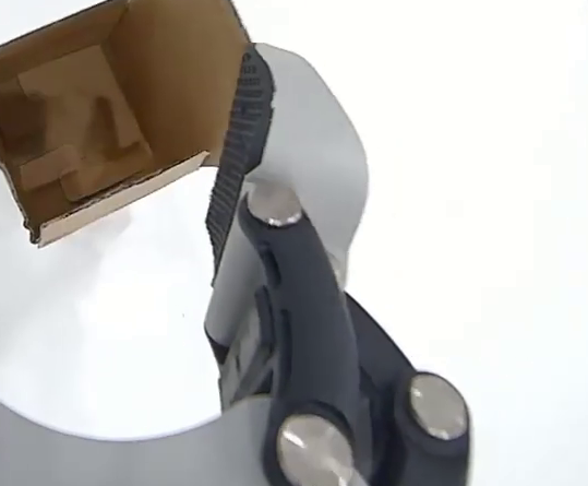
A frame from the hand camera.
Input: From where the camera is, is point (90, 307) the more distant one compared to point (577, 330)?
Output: No.
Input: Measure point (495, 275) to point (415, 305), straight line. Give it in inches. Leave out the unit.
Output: 2.5
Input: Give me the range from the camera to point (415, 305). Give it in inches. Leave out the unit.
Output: 15.4
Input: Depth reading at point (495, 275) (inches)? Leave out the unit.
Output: 16.3
